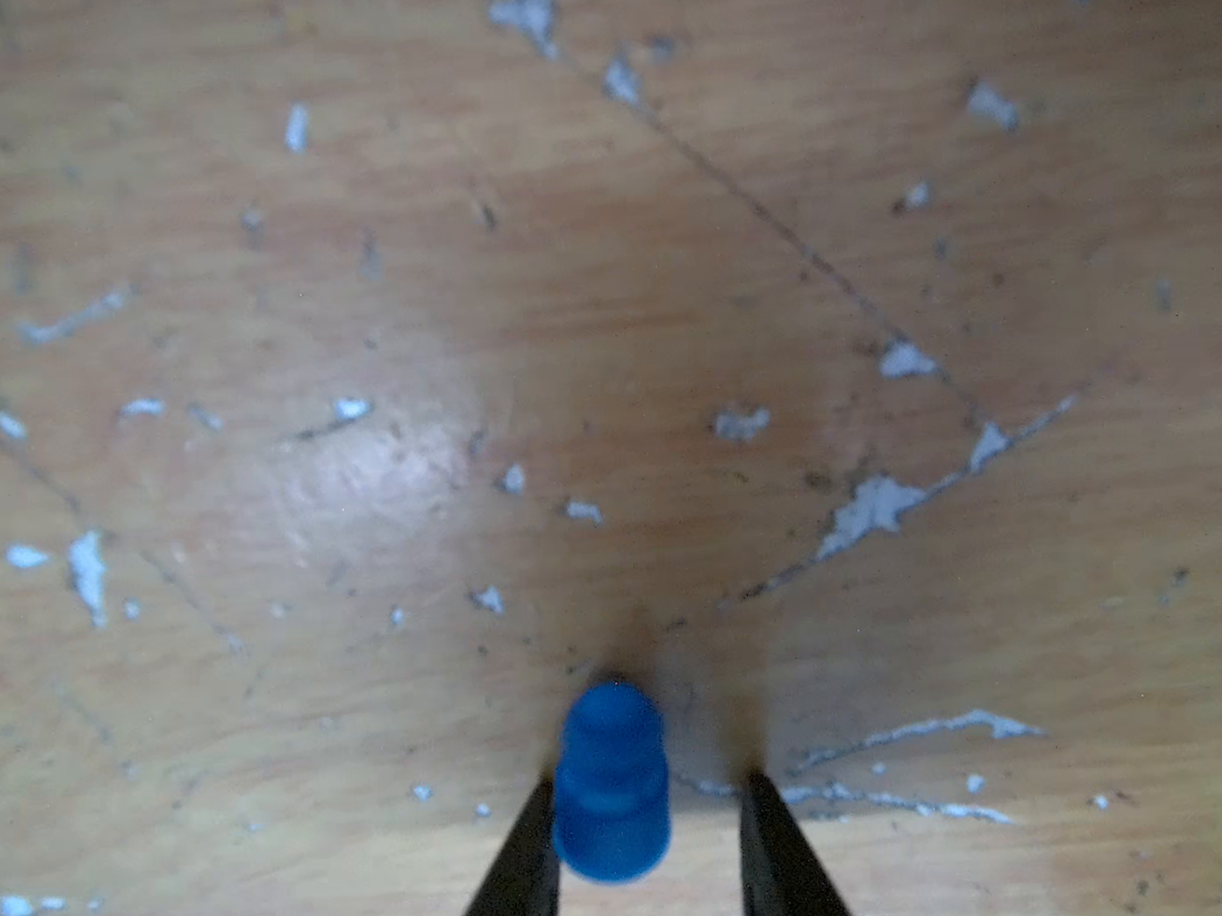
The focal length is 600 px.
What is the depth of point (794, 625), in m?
0.079
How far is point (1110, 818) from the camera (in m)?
0.094
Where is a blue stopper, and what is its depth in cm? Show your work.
Position in the image: (612, 770)
Edge pixels: (555, 782), (668, 782)
Apparent size = 668 - 555 = 113 px
Physical size ≈ 1.4 cm
Distance from the camera = focal length · physical size / apparent size = 600 · 1.4 / 113 = 7.4 cm
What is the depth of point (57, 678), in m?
0.083
